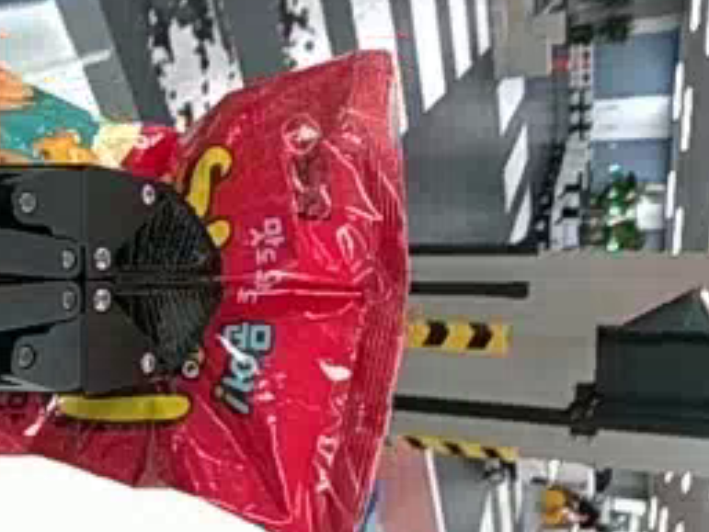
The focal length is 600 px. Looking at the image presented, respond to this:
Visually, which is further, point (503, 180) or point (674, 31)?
point (674, 31)

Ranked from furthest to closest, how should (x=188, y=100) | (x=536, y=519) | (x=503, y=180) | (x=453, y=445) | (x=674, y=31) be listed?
(x=674, y=31)
(x=536, y=519)
(x=503, y=180)
(x=453, y=445)
(x=188, y=100)

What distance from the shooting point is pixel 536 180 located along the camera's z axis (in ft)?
30.421

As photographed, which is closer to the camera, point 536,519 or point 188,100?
point 188,100

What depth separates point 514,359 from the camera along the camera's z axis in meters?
2.452

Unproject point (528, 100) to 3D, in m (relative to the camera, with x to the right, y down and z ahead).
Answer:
(2.507, -2.385, 8.456)

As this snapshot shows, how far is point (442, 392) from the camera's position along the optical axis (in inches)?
104.89

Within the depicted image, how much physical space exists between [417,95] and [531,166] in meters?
5.429

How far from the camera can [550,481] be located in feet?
28.971

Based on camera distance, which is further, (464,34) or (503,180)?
(503,180)

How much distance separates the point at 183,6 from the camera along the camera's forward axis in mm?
1810

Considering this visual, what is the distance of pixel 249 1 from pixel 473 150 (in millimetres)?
3444

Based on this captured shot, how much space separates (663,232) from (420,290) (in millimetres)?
10519

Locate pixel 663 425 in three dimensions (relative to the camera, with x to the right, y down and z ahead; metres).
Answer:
(0.782, 0.406, 1.437)

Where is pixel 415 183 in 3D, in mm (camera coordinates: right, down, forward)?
(394, -528, 3819)

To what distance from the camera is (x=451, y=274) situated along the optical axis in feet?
10.288

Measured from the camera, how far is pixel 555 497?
31.325 feet

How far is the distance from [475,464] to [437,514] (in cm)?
130.3

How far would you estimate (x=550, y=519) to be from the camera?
9.622 m

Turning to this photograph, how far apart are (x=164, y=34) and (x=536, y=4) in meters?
8.020

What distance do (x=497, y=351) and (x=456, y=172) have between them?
2.558 metres

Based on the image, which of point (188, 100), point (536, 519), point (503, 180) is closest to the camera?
point (188, 100)

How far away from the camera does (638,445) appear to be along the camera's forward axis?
7.909ft
